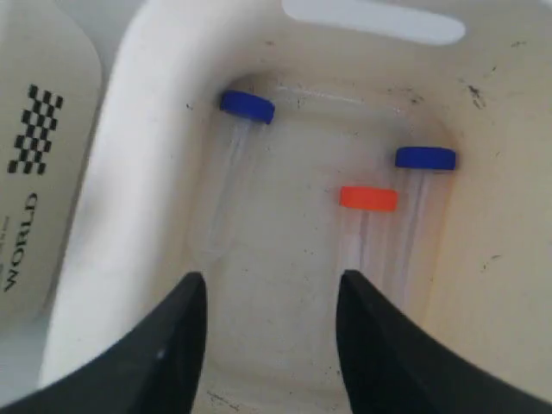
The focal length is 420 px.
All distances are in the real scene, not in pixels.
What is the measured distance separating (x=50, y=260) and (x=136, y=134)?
0.159 m

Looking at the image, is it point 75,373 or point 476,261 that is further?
point 476,261

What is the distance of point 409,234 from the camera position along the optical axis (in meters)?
0.273

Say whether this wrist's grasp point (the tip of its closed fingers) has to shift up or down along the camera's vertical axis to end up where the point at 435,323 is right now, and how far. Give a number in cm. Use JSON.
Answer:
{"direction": "down", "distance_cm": 4.9}

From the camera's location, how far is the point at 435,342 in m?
0.082

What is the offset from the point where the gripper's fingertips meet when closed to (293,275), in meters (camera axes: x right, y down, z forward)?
(0.013, 0.025, 0.157)

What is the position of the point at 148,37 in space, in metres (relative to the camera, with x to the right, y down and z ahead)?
(-0.046, -0.055, 0.157)

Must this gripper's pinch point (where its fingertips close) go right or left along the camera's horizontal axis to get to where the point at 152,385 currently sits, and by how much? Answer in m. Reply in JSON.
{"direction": "left", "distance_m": 0.019}

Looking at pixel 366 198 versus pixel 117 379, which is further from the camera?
pixel 366 198

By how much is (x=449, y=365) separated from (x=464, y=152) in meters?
0.202

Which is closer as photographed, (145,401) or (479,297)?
(145,401)

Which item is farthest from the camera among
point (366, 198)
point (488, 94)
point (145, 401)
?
point (366, 198)

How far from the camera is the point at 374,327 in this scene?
87mm

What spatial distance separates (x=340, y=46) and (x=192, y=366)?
0.169 metres

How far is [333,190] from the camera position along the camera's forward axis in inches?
10.89

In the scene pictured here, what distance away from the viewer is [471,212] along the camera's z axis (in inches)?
9.52

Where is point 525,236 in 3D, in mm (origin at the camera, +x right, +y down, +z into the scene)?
(114, 22, 195)

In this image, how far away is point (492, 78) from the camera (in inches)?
7.71

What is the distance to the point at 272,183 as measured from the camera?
0.279m

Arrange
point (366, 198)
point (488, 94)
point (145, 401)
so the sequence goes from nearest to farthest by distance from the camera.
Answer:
point (145, 401), point (488, 94), point (366, 198)

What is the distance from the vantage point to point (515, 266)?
0.652 feet

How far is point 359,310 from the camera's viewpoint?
96 mm

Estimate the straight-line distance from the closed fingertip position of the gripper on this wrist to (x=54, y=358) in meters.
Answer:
0.098

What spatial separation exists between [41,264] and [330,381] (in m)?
0.198

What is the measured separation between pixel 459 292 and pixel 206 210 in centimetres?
15.9

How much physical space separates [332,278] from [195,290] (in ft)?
0.607

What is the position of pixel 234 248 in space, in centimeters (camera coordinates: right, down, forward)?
(-2.7, 3.9, 27.9)
